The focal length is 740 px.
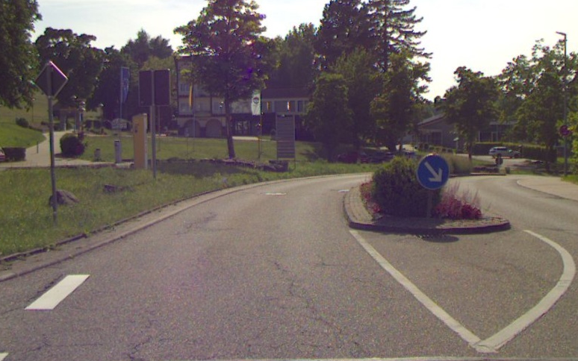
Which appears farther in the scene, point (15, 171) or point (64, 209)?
point (15, 171)

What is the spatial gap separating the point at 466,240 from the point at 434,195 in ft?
12.7

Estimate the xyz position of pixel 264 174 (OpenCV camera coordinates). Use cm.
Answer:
(-98, -23, 2863)

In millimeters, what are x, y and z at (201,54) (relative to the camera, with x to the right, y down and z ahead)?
(-4092, -5629, 33481)

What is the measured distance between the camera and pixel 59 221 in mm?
10527

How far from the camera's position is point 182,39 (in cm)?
3535

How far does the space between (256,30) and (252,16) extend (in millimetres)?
2284

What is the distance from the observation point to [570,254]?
31.3 ft

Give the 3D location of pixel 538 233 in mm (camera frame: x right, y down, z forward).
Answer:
(3760, 757, 11593)

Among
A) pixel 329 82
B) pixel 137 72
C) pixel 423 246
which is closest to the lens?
pixel 423 246

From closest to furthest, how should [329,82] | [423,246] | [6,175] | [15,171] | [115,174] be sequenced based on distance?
[423,246]
[6,175]
[15,171]
[115,174]
[329,82]

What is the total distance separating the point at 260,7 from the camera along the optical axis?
3682 centimetres

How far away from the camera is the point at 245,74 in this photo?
1383 inches

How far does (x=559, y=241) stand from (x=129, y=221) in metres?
6.44

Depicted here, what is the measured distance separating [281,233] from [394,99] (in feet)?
154

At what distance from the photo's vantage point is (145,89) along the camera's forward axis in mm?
21061

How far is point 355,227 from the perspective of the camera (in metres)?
11.9

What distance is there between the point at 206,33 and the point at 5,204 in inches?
970

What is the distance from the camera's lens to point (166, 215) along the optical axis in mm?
13167

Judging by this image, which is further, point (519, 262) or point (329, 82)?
point (329, 82)

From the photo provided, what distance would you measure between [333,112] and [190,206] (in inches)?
2532

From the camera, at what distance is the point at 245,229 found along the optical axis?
11294 mm

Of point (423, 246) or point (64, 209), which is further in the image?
point (64, 209)
